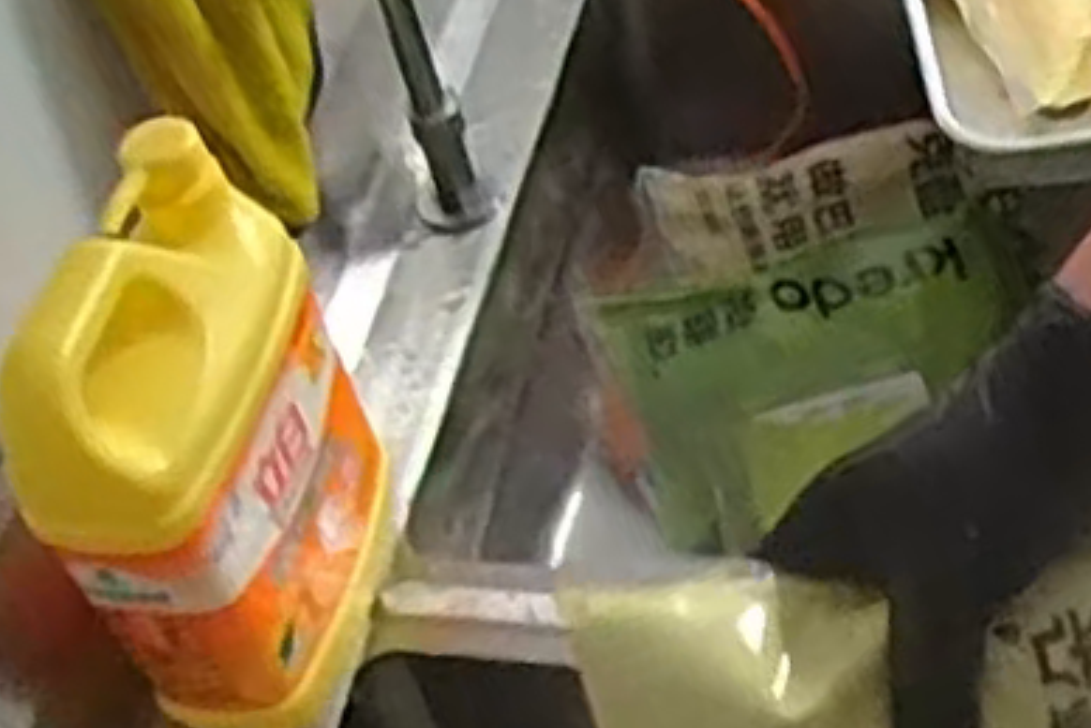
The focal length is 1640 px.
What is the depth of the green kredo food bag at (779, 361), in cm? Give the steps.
Endpoints: (602, 383), (1026, 291)
Physical size ≈ 25.5 cm
Apparent size = sqrt((1026 - 602)^2 + (383 - 291)^2) = 434 px
Depth = focal length * physical size / apparent size = 1640 * 25.5 / 434 = 96.4 cm
